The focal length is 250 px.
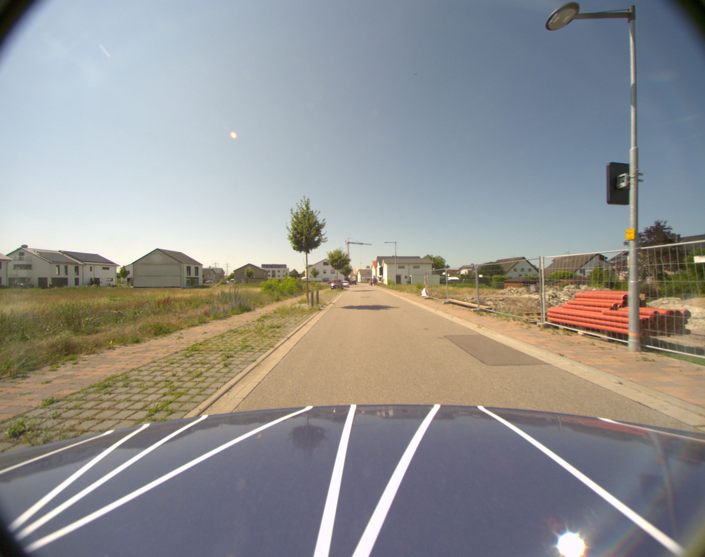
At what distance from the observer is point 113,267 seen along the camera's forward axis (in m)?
67.9

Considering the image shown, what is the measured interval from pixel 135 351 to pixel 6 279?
7434cm

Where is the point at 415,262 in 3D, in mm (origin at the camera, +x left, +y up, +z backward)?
(-16252, 5053, -65280)

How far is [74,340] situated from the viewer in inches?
207

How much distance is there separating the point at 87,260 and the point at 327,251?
69.0 metres

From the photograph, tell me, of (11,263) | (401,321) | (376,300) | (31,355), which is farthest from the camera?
(11,263)

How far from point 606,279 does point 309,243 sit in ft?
136

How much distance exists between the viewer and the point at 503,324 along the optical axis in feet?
27.0

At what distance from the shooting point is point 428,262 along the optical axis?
2565 inches

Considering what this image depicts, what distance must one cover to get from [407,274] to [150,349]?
62.7 m

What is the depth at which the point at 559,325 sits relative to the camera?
632cm

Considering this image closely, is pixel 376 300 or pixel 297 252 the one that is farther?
pixel 376 300

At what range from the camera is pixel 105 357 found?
517cm

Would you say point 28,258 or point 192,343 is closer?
point 192,343

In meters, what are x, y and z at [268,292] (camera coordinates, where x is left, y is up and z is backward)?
(6.72, -0.87, -19.38)

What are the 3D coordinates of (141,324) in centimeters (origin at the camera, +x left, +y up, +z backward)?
(690, -139, -803)

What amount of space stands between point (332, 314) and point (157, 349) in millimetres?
7139

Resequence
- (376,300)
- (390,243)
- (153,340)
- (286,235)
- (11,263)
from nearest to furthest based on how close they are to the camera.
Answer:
(153,340)
(286,235)
(376,300)
(390,243)
(11,263)

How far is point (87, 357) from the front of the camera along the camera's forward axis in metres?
4.96

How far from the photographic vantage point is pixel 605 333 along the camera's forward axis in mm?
5189

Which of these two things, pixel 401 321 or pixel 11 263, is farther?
pixel 11 263

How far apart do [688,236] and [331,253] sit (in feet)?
213

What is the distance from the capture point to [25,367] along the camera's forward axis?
4.10 m
